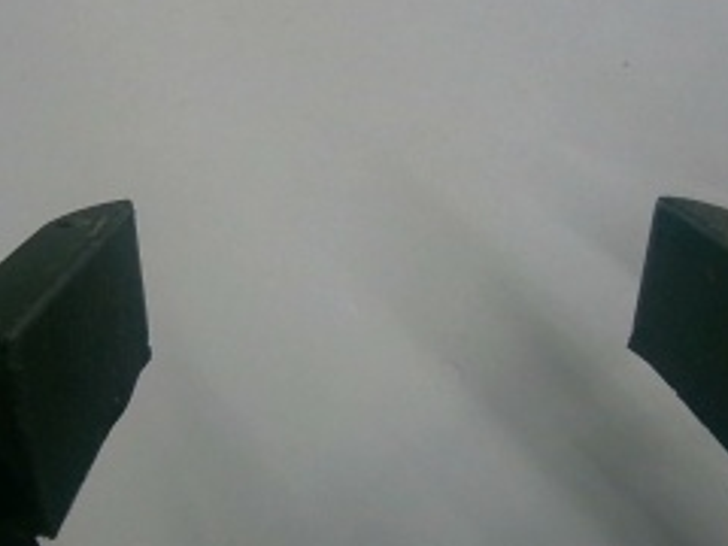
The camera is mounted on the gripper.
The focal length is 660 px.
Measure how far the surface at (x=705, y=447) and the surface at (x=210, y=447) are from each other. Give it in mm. 106
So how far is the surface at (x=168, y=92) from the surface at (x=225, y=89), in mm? 22
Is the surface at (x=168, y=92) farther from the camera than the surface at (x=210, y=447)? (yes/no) yes
